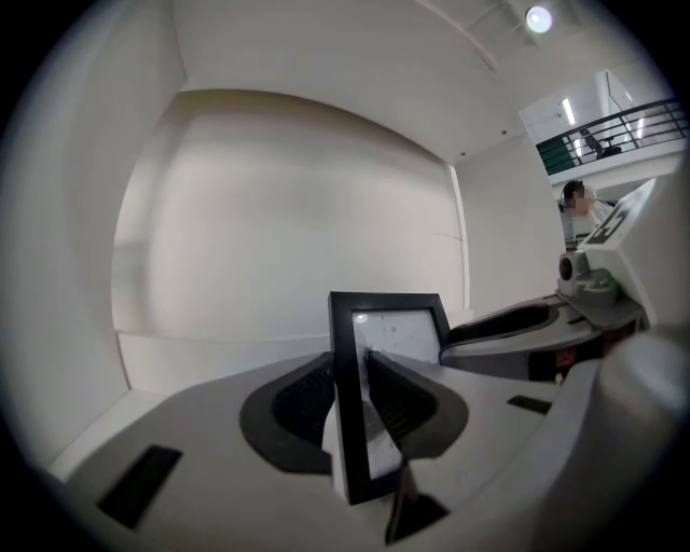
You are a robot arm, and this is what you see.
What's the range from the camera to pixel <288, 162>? 0.261 metres
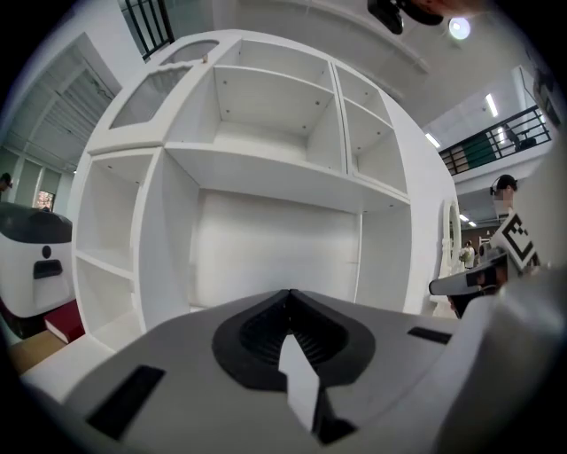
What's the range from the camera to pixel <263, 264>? 0.509 metres
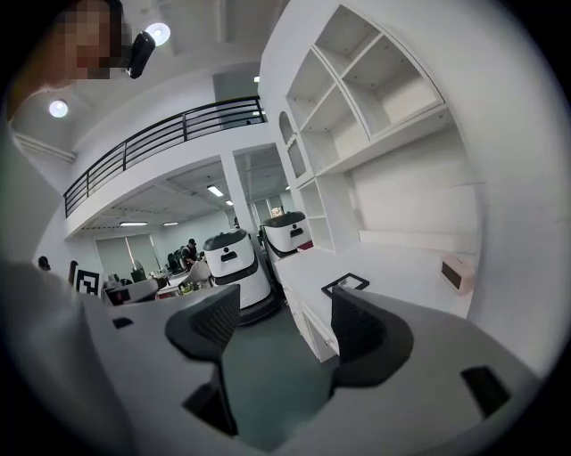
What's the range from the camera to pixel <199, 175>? 2.651 metres
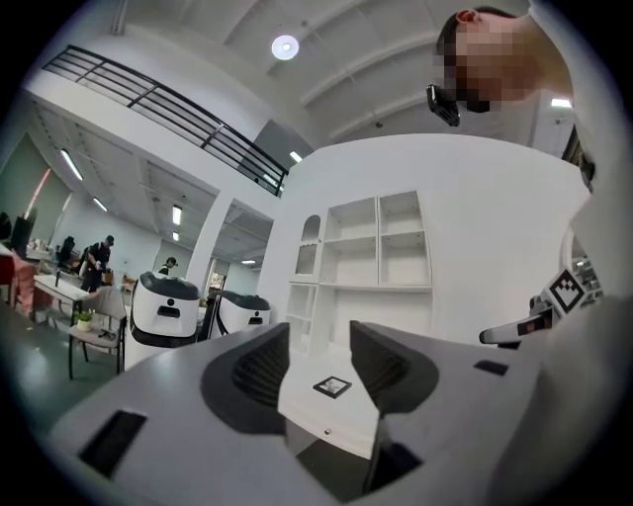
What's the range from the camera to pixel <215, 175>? 1.689 metres
